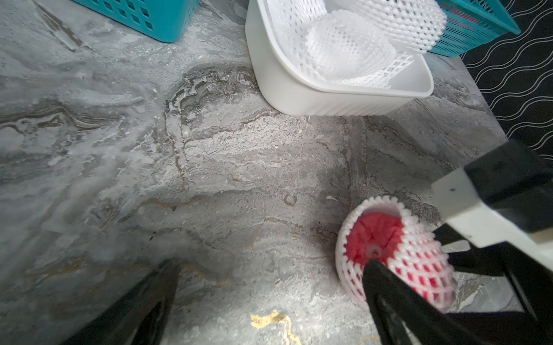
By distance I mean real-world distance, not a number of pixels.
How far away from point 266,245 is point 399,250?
0.343ft

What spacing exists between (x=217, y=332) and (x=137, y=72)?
20.8 centimetres

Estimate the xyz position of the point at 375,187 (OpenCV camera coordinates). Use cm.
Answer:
(12.9, 2.8, 24.3)

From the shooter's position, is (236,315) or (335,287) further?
(335,287)

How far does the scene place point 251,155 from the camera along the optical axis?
190mm

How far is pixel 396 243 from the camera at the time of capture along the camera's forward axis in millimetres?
151

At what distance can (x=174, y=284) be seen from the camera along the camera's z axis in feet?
0.308

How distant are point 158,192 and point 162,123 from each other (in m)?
0.057

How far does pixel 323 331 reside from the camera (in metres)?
0.162

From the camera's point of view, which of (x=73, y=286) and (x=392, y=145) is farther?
(x=392, y=145)

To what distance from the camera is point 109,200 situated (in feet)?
0.445

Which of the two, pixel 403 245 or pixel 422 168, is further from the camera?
pixel 422 168

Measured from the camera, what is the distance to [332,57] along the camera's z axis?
191mm

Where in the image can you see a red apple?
[371, 235]

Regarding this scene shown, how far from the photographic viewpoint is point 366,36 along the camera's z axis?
0.201m

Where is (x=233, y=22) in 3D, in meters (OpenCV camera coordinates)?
(-0.048, -0.165, 0.241)

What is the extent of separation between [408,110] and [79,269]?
17.45 inches

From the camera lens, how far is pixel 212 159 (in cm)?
17.4
